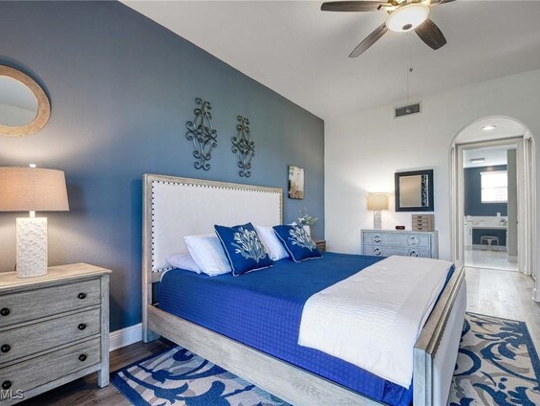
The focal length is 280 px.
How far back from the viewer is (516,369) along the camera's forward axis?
2.07m

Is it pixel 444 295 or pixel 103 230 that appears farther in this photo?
pixel 103 230

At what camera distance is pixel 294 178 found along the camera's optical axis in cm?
458

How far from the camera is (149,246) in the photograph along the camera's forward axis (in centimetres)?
246

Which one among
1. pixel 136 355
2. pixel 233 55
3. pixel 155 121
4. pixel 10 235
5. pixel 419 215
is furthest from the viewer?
pixel 419 215

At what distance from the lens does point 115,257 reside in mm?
2318

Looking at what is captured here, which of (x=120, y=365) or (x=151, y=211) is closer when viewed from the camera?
(x=120, y=365)

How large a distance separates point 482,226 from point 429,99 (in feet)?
22.3

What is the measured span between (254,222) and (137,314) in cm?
168

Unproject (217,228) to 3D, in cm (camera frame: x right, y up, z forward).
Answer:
(-46, -22, 245)

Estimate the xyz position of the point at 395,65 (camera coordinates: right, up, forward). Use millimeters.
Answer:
(1538, 1691, 3484)

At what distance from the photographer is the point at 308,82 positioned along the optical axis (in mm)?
3917

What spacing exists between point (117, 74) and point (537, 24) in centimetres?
396

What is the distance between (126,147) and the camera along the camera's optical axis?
7.99 feet

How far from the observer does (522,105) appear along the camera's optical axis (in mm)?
3726

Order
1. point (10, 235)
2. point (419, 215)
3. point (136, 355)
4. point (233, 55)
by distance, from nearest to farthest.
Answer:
point (10, 235), point (136, 355), point (233, 55), point (419, 215)

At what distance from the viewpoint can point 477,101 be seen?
4.00 m

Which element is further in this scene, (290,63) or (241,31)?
(290,63)

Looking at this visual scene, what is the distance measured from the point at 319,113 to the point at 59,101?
4085mm

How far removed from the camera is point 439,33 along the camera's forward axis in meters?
2.33

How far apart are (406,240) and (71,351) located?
13.6ft

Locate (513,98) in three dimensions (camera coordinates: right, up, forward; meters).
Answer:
(3.22, 1.38, 3.77)

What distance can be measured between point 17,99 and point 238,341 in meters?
2.17
